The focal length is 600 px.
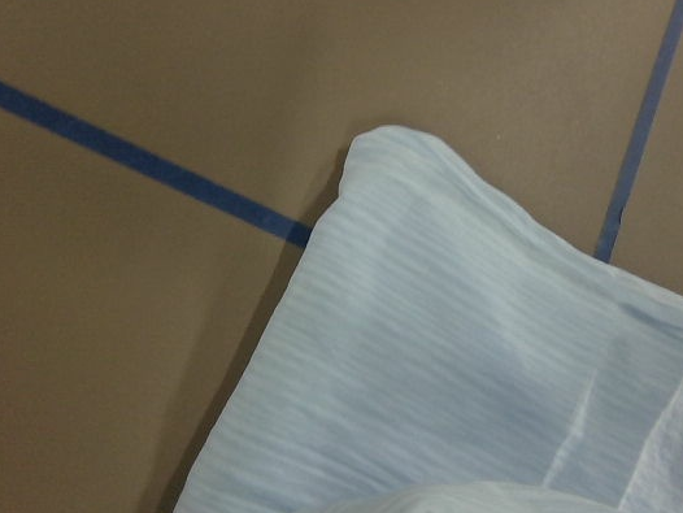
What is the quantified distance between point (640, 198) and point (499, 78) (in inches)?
3.97

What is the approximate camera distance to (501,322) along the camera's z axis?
281mm

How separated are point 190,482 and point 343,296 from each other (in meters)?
0.098

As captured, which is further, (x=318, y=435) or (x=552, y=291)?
(x=552, y=291)

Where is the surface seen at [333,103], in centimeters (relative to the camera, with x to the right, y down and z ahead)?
(-0.4, -7.2, 28.3)

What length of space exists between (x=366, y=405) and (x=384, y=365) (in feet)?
0.062

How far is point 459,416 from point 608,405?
8.3cm

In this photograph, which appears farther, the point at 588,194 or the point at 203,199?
the point at 588,194

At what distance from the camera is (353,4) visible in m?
0.289

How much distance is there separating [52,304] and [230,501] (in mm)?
107

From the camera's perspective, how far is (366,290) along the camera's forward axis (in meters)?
0.267

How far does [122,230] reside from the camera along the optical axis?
25.8 centimetres

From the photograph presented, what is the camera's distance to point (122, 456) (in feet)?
0.830

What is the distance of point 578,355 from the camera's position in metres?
0.297

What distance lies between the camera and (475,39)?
30.3 cm

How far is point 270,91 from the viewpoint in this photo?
27.7cm

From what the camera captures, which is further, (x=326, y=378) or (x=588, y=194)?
(x=588, y=194)

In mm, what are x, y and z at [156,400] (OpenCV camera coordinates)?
(-77, 60, 257)

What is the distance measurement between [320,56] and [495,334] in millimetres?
154

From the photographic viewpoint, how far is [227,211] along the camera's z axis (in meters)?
0.267

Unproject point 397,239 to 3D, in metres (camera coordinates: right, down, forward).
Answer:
(0.025, -0.008, 0.271)
